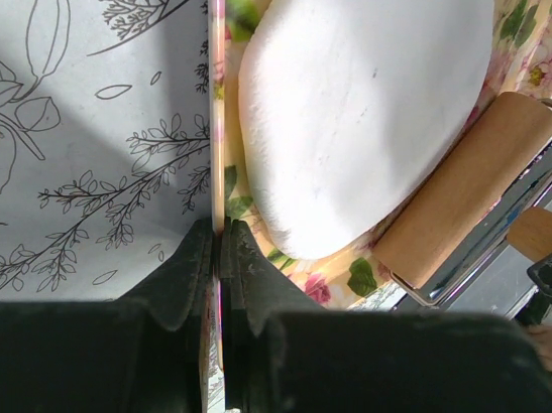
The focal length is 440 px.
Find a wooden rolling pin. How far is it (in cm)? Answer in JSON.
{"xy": [493, 153], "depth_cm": 20.6}
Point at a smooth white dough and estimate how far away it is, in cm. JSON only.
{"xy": [365, 57], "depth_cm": 13.2}
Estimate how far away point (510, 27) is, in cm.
19.1
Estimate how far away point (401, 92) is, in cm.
15.4
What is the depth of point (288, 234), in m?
0.157
